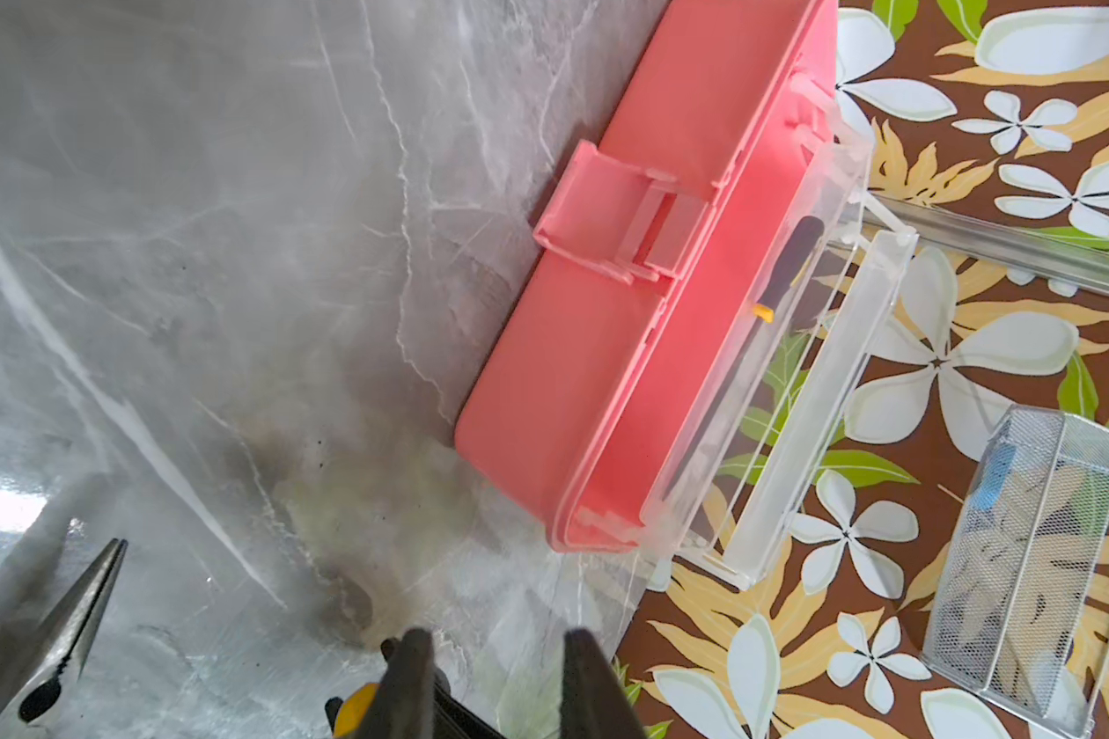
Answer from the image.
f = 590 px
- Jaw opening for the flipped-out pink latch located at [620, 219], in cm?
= 6.5
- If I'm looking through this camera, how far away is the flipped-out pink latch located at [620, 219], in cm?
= 26.2
